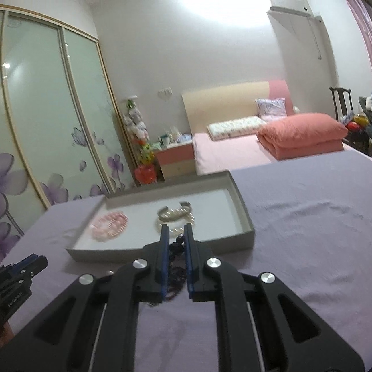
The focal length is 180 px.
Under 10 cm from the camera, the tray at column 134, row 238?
Nope
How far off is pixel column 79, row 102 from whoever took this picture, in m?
About 1.233 m
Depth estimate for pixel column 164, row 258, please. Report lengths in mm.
About 79 mm
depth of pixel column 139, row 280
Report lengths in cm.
About 6.5 cm
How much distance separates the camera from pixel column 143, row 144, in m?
About 2.110 m
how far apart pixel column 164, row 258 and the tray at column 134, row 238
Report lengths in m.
About 0.242 m
